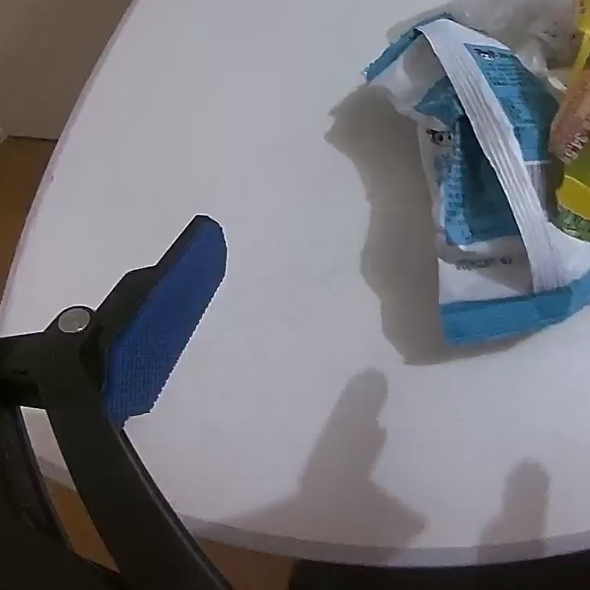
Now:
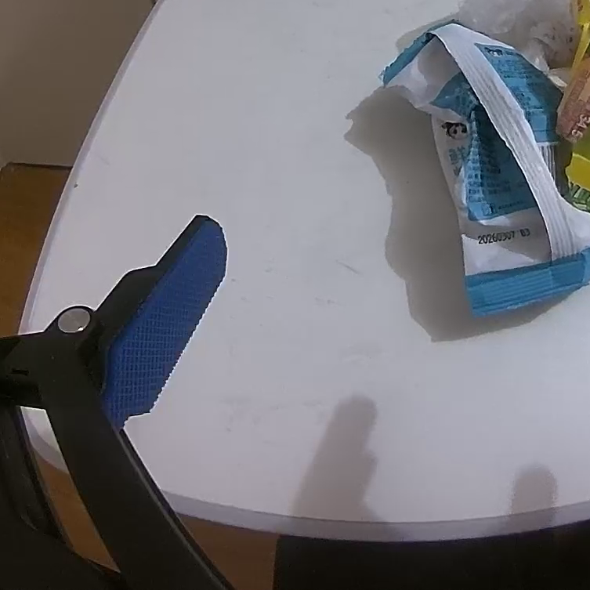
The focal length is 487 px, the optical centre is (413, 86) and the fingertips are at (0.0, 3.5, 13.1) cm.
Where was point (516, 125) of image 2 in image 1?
[503, 142]
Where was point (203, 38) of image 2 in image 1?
[187, 23]
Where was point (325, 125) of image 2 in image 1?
[308, 123]
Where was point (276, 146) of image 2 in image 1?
[256, 143]
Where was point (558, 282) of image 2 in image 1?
[541, 313]
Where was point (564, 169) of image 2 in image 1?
[554, 192]
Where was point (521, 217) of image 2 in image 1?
[502, 244]
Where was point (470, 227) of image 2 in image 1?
[447, 251]
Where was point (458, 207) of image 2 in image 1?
[436, 228]
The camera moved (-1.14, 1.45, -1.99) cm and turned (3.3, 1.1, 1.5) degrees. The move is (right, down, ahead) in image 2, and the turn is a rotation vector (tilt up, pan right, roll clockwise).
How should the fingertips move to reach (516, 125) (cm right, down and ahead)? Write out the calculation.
Same point in image 1: (503, 142)
Lens distortion: small
Without the rotation = (503, 142) rotated by (-3.3, -1.1, -1.5) degrees = (496, 168)
Shift in y = 168 − 125 = 43 px
Pixels from centre = 168 − 86 = 82 px
Depth = (focal length × move down − pixels from centre × move ahead) / shift = (487 × 1.45 − 82 × (-1.99)) / 43 = (706.15 − (-163.18)) / 43 = 869.33 / 43 = 20.2 cm
Right of the camera ≈ 4.4 cm
Down from the camera ≈ 1.7 cm
From the fingertips = (right, down, depth) − fingertips = (4.4, 1.7, 20.2) − (0.0, 3.5, 13.1) = (4.4, -1.8, 7.1) cm
Is that point where the fingertips would close? no
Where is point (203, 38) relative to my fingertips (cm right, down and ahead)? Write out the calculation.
Same point in image 1: (187, 23)
Lens distortion: too large to triangulate
Estimated depth ≈ 33.0 cm
Right of the camera ≈ -15.3 cm
Down from the camera ≈ -3.5 cm
From the fingertips = (right, down, depth) − fingertips = (-15.3, -3.5, 33.0) − (0.0, 3.5, 13.1) = (-15.3, -7.0, 19.9) cm
Is that point where the fingertips would close? no
